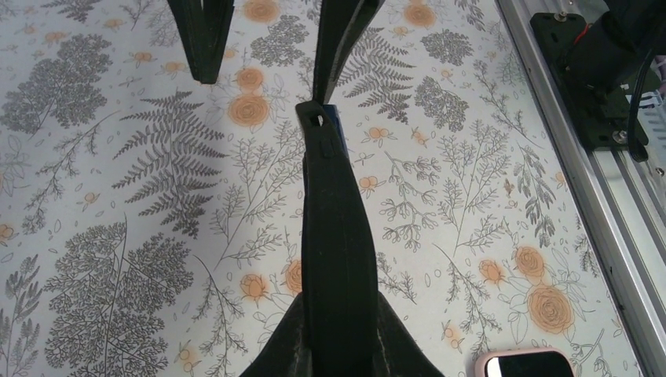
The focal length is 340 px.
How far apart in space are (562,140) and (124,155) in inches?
17.47

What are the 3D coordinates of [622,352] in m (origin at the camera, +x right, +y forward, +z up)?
(0.238, 0.278, -0.136)

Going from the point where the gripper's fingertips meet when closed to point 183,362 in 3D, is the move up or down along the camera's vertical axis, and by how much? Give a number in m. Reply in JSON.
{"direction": "down", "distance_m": 0.093}

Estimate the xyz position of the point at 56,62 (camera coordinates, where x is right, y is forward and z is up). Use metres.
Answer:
(-0.285, 0.345, 0.129)

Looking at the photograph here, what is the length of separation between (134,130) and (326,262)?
31.9 cm

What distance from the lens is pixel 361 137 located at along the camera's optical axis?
0.34 m

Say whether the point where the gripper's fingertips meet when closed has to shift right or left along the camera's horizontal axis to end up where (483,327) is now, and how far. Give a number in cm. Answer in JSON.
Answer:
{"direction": "right", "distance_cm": 12.0}

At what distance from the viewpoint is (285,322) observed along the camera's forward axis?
0.236 ft

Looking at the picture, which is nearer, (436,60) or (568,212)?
(568,212)

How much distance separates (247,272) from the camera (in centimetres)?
27.7

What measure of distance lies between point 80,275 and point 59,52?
0.24 m

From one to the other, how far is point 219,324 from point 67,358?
10.5 centimetres

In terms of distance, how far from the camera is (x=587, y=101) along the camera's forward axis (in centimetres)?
37.3

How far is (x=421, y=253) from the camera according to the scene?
11.72 inches

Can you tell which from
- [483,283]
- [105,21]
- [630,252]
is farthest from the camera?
[105,21]

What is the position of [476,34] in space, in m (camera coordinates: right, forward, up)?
(0.177, 0.422, 0.191)

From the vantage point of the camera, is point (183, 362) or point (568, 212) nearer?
point (183, 362)

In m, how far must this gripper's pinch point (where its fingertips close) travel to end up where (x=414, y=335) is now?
0.20

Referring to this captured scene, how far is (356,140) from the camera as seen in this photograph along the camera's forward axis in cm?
34.1

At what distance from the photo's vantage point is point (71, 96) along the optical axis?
1.084 feet

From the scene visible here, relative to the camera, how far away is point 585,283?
0.984 feet

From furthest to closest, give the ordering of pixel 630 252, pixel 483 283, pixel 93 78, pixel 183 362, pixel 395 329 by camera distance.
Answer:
pixel 93 78
pixel 630 252
pixel 483 283
pixel 183 362
pixel 395 329

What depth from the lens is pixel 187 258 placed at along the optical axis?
0.28 m

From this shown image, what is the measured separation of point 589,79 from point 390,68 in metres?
0.22

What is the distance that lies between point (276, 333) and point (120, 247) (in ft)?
0.87

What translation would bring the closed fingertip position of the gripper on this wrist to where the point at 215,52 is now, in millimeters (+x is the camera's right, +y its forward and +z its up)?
(-72, 106, 115)
